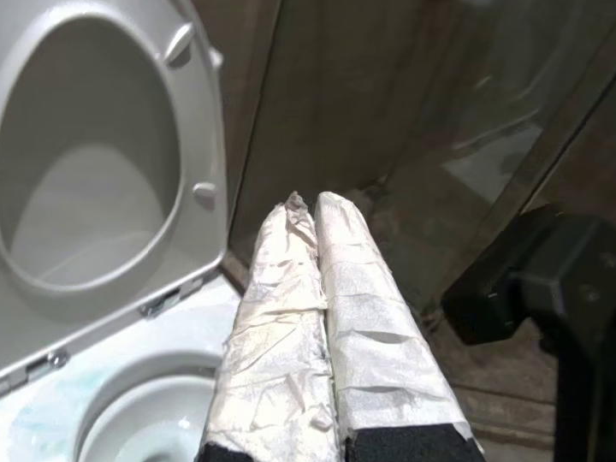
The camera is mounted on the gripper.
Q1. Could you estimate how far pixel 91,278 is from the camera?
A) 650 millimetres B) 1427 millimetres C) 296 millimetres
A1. A

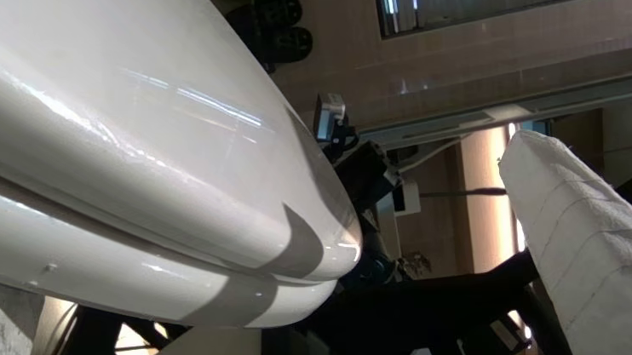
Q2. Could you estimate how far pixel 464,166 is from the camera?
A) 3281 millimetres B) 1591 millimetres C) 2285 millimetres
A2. B

